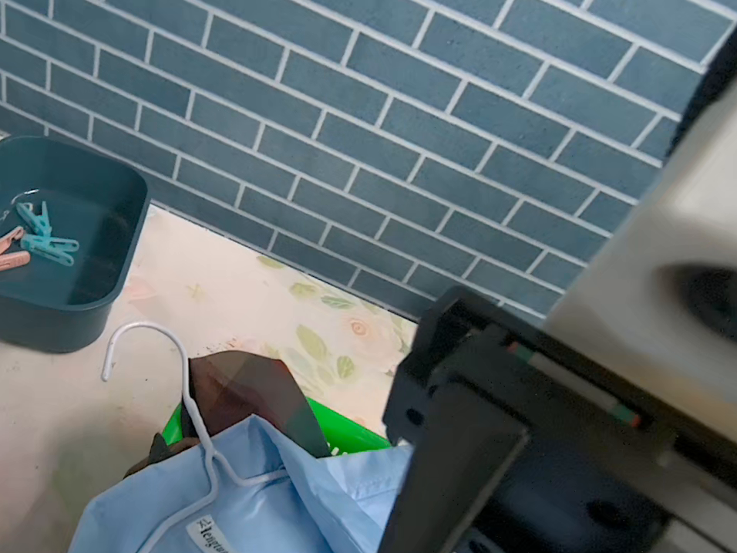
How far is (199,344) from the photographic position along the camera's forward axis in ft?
1.64

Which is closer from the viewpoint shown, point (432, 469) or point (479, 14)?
point (432, 469)

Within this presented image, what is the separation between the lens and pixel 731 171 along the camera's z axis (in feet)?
0.23

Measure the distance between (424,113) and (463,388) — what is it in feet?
1.82

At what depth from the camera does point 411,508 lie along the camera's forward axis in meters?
0.12

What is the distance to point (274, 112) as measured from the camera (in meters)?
0.64

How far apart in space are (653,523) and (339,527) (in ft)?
0.56

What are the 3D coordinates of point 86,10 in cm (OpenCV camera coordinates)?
(-32.9, -29.2, 57.6)

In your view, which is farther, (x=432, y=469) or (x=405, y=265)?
(x=405, y=265)

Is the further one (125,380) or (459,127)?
(459,127)

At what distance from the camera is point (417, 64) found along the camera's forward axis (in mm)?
614

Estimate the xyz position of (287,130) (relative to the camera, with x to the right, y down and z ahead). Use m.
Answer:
(-0.104, -0.164, 0.648)

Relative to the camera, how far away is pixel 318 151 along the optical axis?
66.1cm

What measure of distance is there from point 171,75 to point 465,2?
32.9cm

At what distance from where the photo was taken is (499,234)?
718mm

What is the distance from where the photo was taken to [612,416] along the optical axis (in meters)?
0.12

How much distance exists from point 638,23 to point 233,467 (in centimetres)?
55.9
